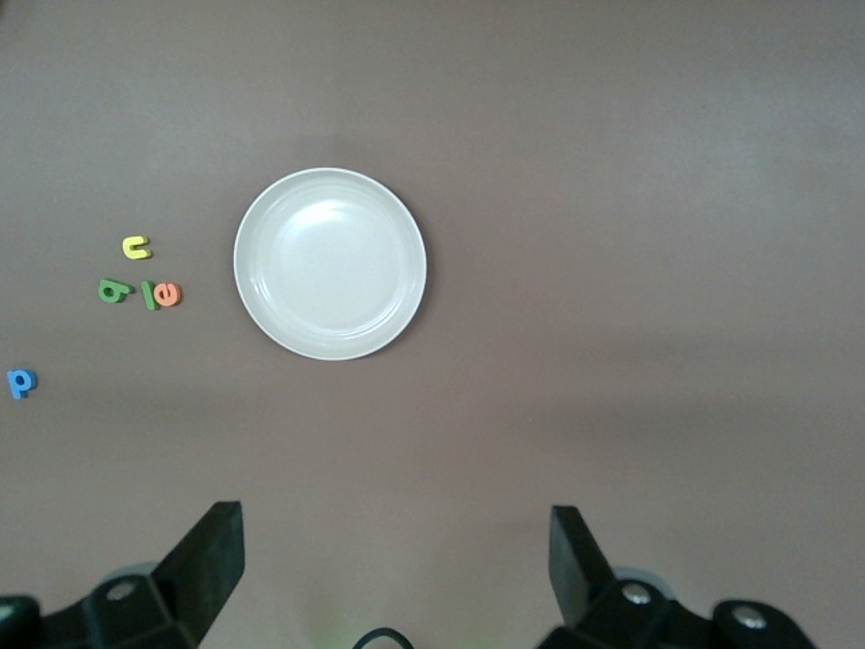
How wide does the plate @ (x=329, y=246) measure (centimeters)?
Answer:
About 19.7 centimeters.
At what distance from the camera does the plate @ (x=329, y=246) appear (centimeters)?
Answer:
About 55.5 centimeters.
